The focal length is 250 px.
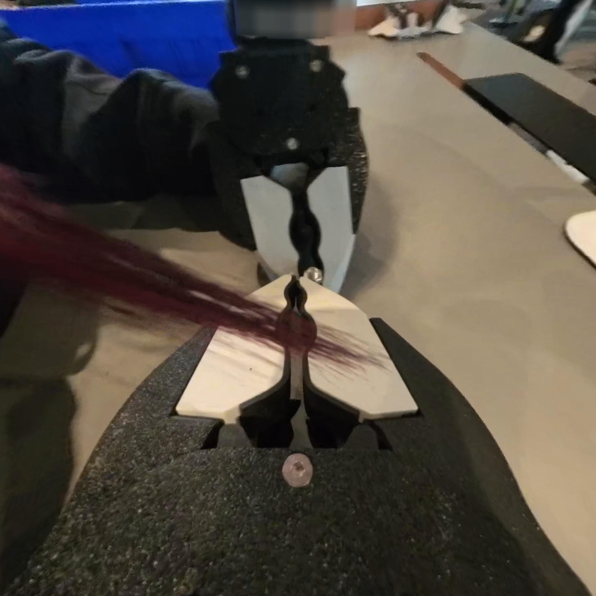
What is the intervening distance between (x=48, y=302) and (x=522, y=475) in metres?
0.322

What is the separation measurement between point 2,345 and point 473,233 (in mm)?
366

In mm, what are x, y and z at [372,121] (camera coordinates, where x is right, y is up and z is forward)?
(94, 221, 313)

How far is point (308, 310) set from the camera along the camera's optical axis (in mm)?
99

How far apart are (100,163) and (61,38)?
158 mm

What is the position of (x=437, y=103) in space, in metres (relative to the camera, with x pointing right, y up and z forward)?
(0.186, 0.258, 0.333)

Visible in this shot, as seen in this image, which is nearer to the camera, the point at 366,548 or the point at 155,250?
the point at 366,548

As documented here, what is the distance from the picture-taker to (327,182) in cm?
15.2

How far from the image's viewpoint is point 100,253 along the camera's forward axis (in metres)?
0.212

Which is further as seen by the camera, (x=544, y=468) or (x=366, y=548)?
(x=544, y=468)

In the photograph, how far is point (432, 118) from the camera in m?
0.313

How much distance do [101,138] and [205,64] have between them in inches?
6.20

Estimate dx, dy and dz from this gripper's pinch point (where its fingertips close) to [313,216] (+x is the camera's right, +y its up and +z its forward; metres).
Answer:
(0.010, 0.041, 0.013)

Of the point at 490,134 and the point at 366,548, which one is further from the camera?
the point at 490,134

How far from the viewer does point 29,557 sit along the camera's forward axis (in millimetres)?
117

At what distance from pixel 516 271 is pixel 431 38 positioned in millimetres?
533

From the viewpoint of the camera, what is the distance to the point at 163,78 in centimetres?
19.1

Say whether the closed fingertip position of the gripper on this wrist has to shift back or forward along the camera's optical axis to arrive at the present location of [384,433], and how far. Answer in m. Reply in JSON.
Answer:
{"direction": "back", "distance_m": 0.085}

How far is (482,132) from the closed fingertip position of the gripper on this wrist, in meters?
0.322

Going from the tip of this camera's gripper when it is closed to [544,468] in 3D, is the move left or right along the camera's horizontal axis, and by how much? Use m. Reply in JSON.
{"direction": "right", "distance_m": 0.127}

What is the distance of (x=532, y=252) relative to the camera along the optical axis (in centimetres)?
20.1

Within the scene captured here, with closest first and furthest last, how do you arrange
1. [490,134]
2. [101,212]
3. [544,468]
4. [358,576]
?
[358,576], [544,468], [101,212], [490,134]

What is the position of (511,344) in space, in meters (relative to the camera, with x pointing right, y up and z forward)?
(0.140, -0.030, 0.163)

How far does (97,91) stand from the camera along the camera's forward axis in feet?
0.638

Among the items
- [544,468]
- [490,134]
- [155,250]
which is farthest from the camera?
[490,134]

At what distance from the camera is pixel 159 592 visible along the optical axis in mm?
36

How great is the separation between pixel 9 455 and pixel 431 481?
0.695ft
